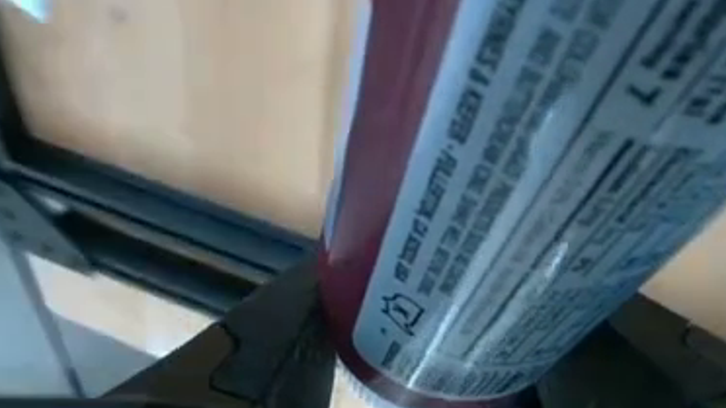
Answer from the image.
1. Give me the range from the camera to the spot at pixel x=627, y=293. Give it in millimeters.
68 mm
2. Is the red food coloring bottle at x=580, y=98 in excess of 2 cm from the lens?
yes
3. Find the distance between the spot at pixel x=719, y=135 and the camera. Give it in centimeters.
4.7 cm
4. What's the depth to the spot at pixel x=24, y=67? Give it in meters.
0.312 m
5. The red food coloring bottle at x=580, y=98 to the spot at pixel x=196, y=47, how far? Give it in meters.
0.242 m
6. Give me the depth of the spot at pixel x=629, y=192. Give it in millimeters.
52 mm
